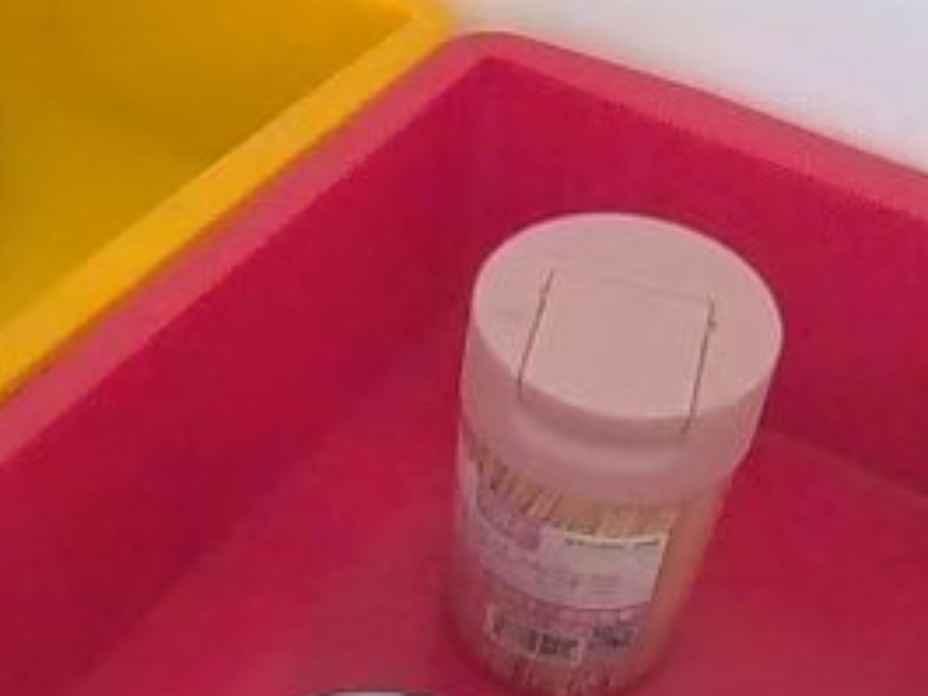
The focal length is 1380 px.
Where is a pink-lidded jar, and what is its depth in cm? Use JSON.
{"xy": [618, 334], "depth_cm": 21.7}
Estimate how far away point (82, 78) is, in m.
0.388
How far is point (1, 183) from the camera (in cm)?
37.5
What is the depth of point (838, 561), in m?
0.287
